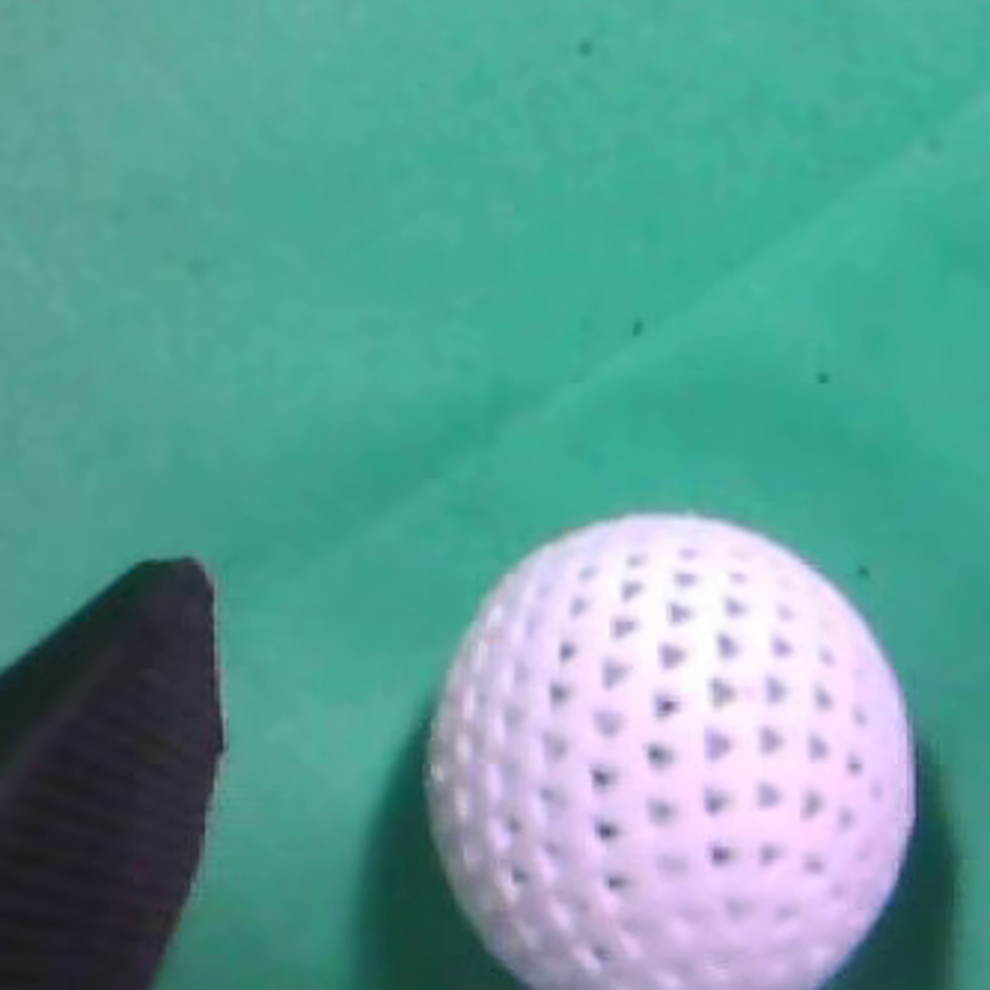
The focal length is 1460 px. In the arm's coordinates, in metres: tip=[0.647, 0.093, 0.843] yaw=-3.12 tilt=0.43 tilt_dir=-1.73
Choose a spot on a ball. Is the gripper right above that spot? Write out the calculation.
Ball: at (670, 774)
Where the gripper would land: (637, 672)
Gap right in the picture: about 0.001 m
Gap up in the picture: about -0.003 m
Picture right, in the arm's axes = (cos(yaw), sin(yaw)) = (cos(-3.12), sin(-3.12)) = (-1.000, -0.022)
Picture up, in the arm's axes = (-sin(yaw), cos(yaw)) = (0.022, -1.000)
Move = gap right * picture right + gap up * picture up = 0.001 * (-1.000, -0.022) + (-0.003) * (0.022, -1.000) = (-0.001, 0.003) m
New position = tip + move = (0.647, 0.093) + (-0.001, 0.003) = (0.646, 0.096) m
Length of the move = sqrt((-0.001)^2 + 0.003^2) = 0.003 m
Lined up (within 0.02 m)? 0.003 < 0.02, so yes
